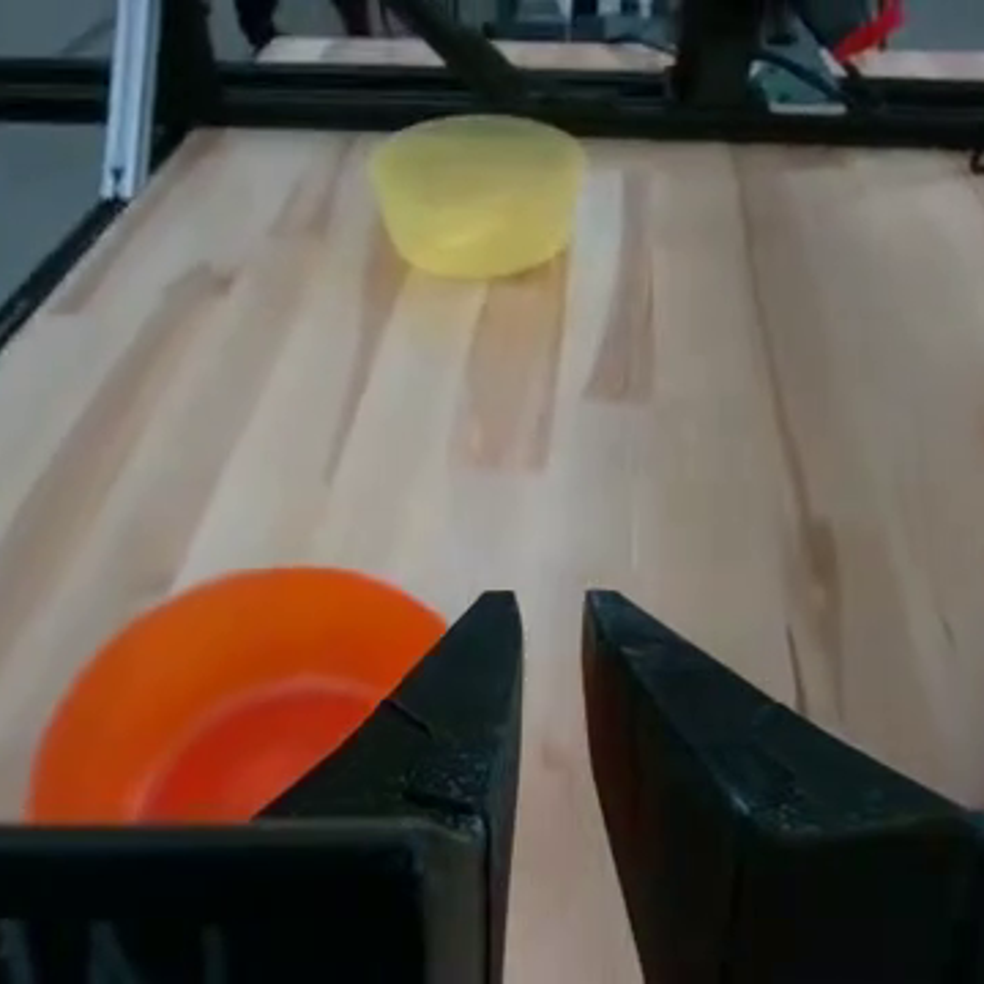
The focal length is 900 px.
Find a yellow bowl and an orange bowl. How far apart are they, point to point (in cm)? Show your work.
Yellow bowl: at (474, 176), depth ≈ 51.3 cm
Orange bowl: at (244, 679), depth ≈ 28.5 cm
Gap in the image plane ≈ 25.1 cm
Depth gap = 51.3 - 28.5 = 22.8 cm
Straight-line distance = sqrt(gap in the image plane^2 + depth gap^2) = sqrt(25.1^2 + 22.8^2) = 33.9 cm
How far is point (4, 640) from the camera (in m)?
0.312
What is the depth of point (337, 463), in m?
0.374
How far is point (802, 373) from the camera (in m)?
0.411
